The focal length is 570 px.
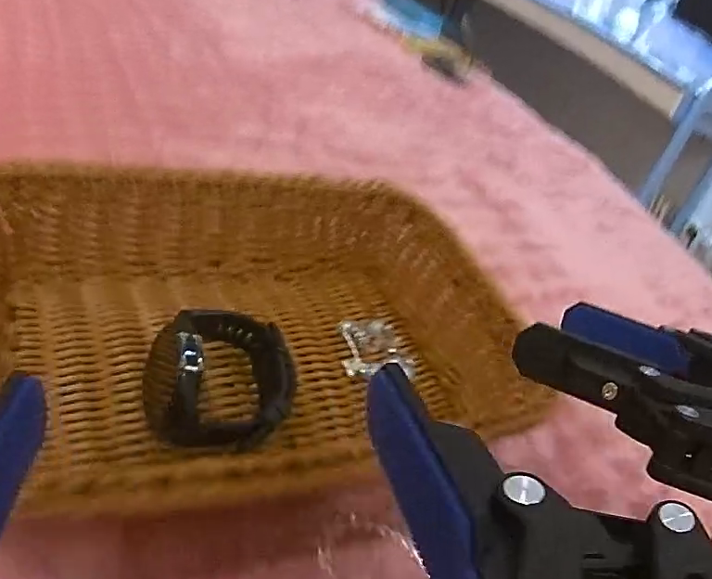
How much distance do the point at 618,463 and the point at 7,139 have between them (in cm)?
50.0

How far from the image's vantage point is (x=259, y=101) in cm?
56.0

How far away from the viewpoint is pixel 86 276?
0.288 meters

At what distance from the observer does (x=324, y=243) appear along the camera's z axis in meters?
0.366

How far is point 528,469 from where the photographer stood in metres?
0.325

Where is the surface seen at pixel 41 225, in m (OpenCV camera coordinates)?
(-0.164, -0.033, 0.267)

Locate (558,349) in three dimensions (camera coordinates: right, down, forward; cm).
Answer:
(7.0, 2.1, 18.6)

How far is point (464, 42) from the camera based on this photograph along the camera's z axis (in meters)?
2.260

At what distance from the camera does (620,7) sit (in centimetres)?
176.6

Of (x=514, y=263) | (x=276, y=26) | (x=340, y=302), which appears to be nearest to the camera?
(x=340, y=302)

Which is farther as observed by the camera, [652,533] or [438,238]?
[438,238]

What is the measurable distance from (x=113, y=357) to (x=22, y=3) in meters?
0.588

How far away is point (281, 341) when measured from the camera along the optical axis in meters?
0.265

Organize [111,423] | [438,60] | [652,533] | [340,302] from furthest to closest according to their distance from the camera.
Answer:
[438,60] > [340,302] > [111,423] > [652,533]

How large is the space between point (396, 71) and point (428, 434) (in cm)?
82.4

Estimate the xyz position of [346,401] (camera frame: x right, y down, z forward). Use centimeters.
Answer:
(-0.4, 5.8, 29.4)

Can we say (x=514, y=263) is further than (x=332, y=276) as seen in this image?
Yes

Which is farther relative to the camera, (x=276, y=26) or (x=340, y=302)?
(x=276, y=26)

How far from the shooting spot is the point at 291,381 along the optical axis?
0.833ft

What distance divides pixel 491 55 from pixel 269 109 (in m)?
1.885

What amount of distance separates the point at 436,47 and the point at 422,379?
0.919 metres

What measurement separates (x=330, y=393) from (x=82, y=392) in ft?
0.409

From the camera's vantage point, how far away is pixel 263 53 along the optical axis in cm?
69.3
